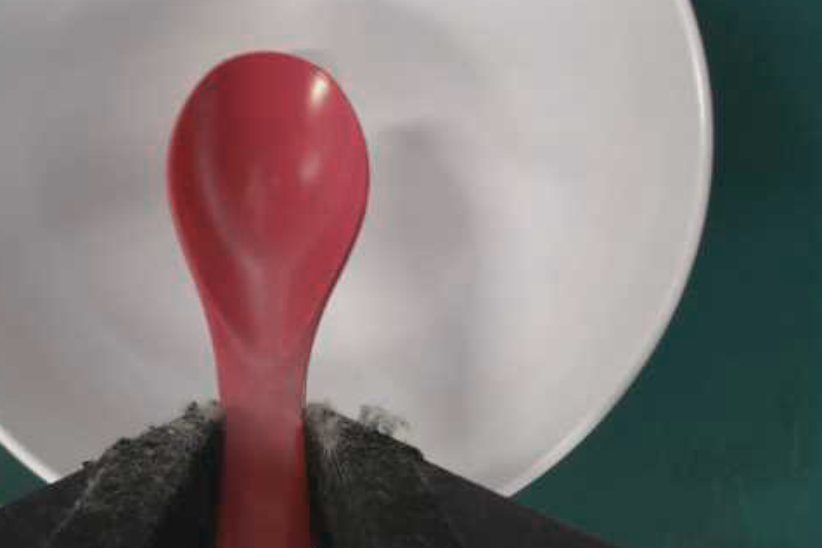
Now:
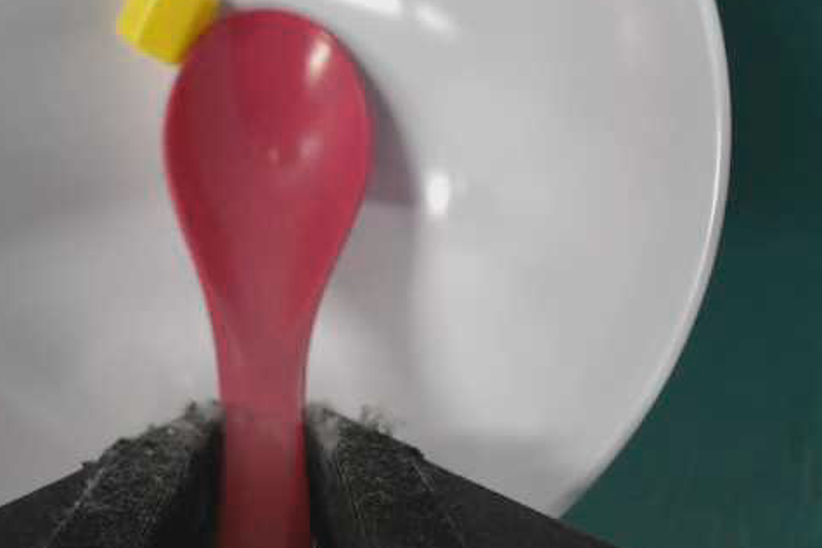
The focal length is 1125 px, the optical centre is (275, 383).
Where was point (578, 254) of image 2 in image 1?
[584, 238]
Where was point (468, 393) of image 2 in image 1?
[491, 359]
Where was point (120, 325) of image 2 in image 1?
[188, 313]
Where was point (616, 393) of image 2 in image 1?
[617, 343]
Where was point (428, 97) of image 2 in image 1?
[453, 113]
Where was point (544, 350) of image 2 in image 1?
[556, 318]
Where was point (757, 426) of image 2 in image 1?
[750, 401]
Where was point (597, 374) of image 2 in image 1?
[601, 331]
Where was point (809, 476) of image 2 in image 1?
[798, 445]
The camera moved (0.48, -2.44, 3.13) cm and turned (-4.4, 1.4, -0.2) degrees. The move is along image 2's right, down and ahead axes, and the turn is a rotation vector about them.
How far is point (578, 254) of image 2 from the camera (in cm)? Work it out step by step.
Same point in image 1: (584, 238)
Lens distortion: small
Corrected for the turn = (584, 238) rotated by (4.4, -1.4, 0.2) degrees = (559, 151)
Parallax in y = 151 - 254 = -103 px
Pixels from centre = 151 - 383 = -232 px
Depth = (focal length * move down - pixels from centre * move ahead) / parallax = (1125 * (-2.44) - (-232) * 3.13) / (-103) = (-2745 - (-726.16)) / (-103) = -2018.84 / (-103) = 19.6 cm
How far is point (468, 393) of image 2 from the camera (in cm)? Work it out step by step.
Same point in image 1: (491, 359)
Lens distortion: small
Corrected for the turn = (491, 359) rotated by (4.4, -1.4, 0.2) degrees = (464, 273)
Parallax in y = 273 - 393 = -120 px
Pixels from centre = 273 - 383 = -110 px
Depth = (focal length * move down - pixels from centre * move ahead) / parallax = (1125 * (-2.44) - (-110) * 3.13) / (-120) = (-2745 - (-344.3)) / (-120) = -2400.7 / (-120) = 20.0 cm
